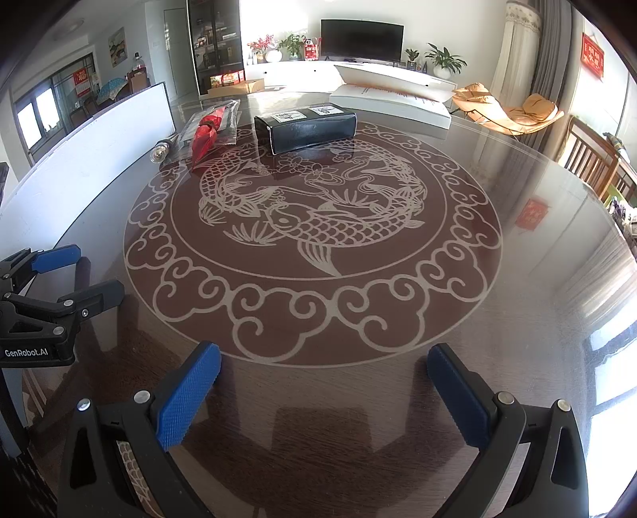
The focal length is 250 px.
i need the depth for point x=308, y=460 9 cm
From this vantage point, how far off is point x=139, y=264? 15 cm
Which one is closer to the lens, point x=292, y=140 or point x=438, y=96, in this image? point x=292, y=140
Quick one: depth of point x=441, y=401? 10 cm
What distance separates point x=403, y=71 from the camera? 181 cm
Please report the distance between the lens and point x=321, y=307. 13 cm
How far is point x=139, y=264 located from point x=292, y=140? 19 cm
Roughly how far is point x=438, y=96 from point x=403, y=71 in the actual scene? 238 cm
